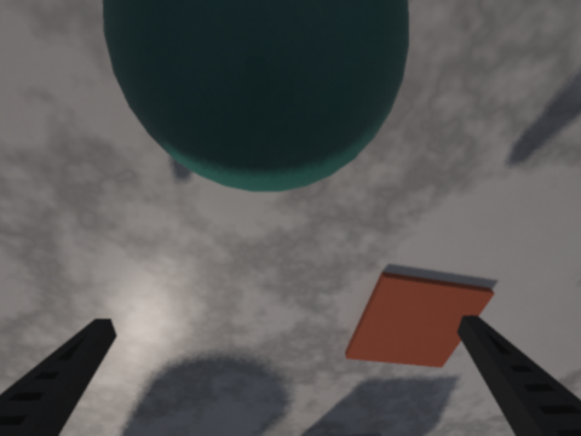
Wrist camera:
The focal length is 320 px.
Operator: How far does the ball seen at (259, 81) lie from the point of view of this shot?
Robot: The ball seen at (259, 81) lies at roughly 1.6 inches from the camera.
Operator: Can you tell how far the tile seen at (414, 320) is from the camera?
Robot: The estimated depth of the tile seen at (414, 320) from the camera is 5.7 inches.
Operator: how far the tile seen at (414, 320) from the ball seen at (259, 81)
Robot: The distance separating the tile seen at (414, 320) and the ball seen at (259, 81) is roughly 5.4 inches.
Operator: please estimate depth for the surface at (153, 236)
Robot: The scene depth at the surface at (153, 236) is 4.7 inches.
Operator: The surface at (340, 257) is how far from the camera?
Robot: The distance from the camera to the surface at (340, 257) is 5.1 inches.
